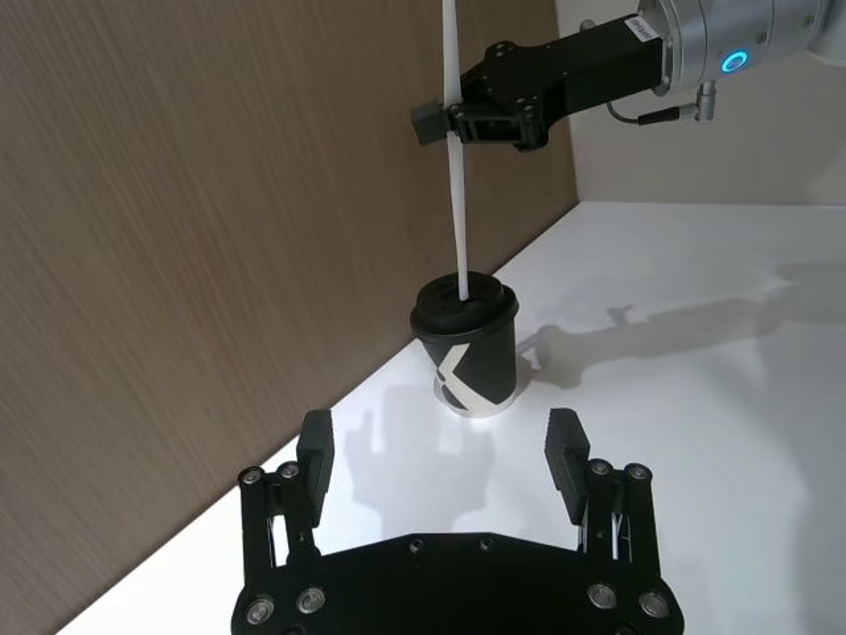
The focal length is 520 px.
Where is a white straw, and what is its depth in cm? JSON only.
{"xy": [451, 20], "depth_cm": 29.2}
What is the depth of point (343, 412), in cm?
51.1
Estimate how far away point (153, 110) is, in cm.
36.1
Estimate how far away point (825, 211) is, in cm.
62.7
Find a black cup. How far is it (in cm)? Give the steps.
Location: (465, 336)
Edge pixels: (421, 343), (514, 344)
Apparent size = sqrt((514 - 421)^2 + (344 - 343)^2) = 93 px
Actual size: about 7.8 cm
Distance = focal length * actual size / apparent size = 520 * 7.8 / 93 = 43.6 cm
